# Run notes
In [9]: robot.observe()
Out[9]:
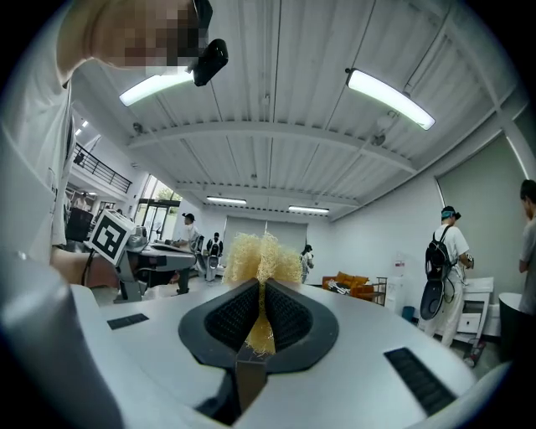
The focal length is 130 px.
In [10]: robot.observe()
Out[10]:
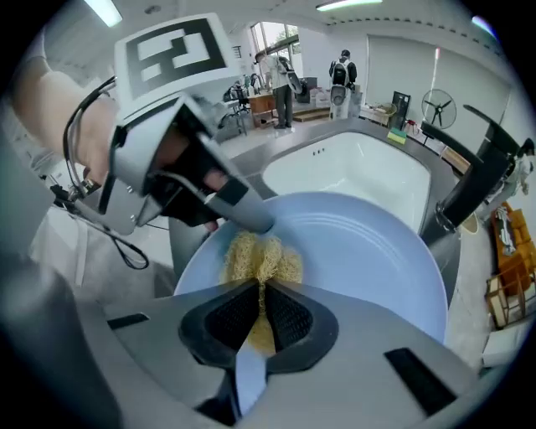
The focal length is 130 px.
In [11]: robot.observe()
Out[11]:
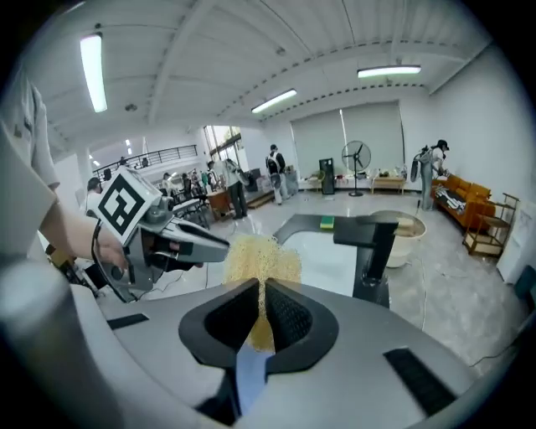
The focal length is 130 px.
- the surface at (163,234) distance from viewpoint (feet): 0.4
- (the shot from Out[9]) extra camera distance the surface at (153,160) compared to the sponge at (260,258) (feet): 7.1
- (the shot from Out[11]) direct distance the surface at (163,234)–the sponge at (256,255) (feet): 0.4
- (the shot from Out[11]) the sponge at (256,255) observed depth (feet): 0.4
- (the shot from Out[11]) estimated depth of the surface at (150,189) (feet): 0.5
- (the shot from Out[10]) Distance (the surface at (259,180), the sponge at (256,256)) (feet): 0.5
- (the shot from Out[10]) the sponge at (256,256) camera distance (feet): 0.4
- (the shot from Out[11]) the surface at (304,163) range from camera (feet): 13.4
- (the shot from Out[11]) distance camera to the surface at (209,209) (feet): 11.0
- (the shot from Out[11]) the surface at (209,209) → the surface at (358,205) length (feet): 12.5
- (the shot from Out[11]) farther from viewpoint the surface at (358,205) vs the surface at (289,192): surface at (289,192)
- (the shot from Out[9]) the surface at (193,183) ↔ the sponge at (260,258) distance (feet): 13.1
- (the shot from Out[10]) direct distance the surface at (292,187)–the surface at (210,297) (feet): 1.0
